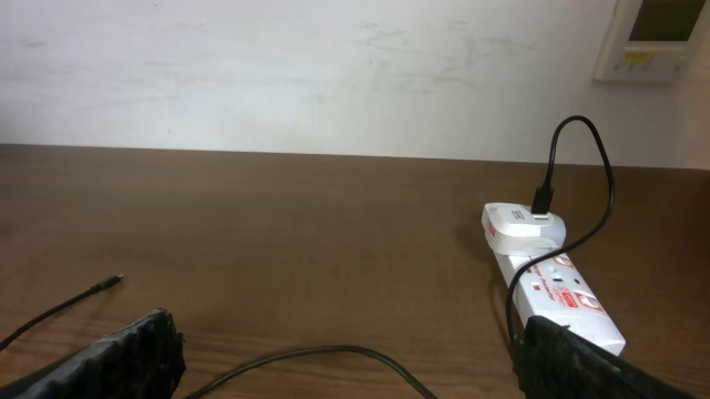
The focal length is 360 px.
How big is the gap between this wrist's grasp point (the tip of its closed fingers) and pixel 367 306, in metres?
0.241

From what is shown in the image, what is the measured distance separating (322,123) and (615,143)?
0.485m

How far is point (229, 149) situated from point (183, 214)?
0.206 m

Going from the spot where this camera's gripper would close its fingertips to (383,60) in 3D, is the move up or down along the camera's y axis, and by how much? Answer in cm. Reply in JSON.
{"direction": "up", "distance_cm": 24.5}

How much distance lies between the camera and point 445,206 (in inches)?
19.10

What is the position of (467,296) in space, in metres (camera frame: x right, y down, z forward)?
(0.110, 0.093, 0.340)

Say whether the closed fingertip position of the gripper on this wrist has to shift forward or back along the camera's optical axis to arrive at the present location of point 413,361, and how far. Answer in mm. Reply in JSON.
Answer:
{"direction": "forward", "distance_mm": 184}

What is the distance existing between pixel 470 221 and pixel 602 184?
258 mm

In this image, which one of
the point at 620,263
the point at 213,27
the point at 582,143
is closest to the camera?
the point at 620,263

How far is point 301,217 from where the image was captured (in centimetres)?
45.5

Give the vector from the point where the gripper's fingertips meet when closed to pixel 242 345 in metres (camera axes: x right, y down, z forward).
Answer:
(-0.088, 0.084, 0.194)

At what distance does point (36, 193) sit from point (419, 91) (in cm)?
57.6

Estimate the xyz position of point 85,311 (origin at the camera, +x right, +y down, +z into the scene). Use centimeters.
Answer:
(-23.5, 10.1, 31.6)

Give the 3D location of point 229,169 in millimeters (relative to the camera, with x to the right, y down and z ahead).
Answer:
(-197, -47, 576)

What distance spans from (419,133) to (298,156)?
209mm

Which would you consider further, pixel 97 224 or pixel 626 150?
pixel 626 150

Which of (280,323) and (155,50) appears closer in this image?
(280,323)

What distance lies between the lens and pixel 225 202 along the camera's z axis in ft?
1.591

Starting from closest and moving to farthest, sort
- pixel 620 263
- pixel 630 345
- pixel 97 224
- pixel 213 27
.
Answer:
pixel 630 345 → pixel 620 263 → pixel 97 224 → pixel 213 27

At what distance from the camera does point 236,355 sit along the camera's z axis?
11.05 inches

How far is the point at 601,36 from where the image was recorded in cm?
51.3

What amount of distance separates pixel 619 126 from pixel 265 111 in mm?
575

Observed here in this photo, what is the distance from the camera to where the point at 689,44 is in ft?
1.661

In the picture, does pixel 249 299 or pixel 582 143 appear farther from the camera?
pixel 582 143

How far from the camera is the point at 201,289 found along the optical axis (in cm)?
34.2

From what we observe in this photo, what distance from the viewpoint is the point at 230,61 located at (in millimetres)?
561

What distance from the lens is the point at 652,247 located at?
412mm
